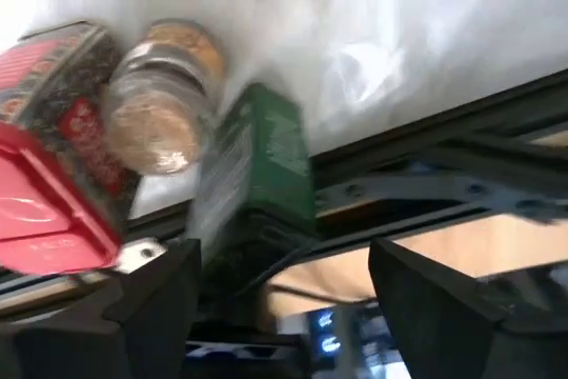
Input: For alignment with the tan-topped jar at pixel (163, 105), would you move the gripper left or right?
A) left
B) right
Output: A)
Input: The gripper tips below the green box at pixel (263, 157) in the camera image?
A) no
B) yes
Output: B)
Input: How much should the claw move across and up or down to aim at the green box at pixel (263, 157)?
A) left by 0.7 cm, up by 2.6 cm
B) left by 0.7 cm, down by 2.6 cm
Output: A)
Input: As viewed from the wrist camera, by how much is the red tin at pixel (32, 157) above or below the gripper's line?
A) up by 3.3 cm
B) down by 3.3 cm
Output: A)
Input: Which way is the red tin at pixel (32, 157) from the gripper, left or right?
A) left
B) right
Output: A)
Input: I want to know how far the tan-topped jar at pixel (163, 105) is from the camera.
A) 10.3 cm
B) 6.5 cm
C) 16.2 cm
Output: A)
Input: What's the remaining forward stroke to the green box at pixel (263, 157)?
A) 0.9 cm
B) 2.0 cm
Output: B)
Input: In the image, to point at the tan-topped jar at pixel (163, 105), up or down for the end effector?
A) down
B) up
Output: B)
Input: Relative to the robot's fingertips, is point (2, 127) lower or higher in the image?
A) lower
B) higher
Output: B)
